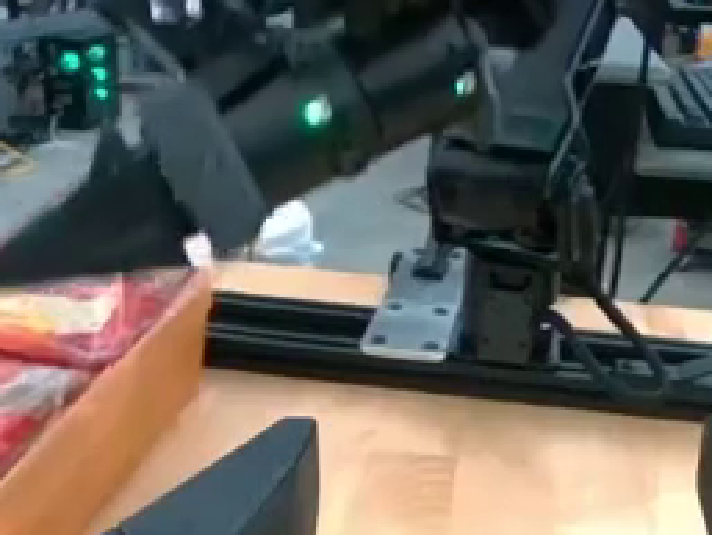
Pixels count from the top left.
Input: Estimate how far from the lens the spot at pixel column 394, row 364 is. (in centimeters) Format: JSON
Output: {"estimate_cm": 52.1}
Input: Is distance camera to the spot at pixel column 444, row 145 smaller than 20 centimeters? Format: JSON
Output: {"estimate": false}
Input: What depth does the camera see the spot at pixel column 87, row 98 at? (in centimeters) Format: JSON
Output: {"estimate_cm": 484.4}
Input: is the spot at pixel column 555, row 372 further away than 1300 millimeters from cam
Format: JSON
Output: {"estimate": false}
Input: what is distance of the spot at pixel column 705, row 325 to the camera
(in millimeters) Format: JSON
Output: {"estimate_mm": 605}
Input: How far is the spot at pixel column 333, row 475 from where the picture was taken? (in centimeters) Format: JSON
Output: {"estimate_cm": 43.8}
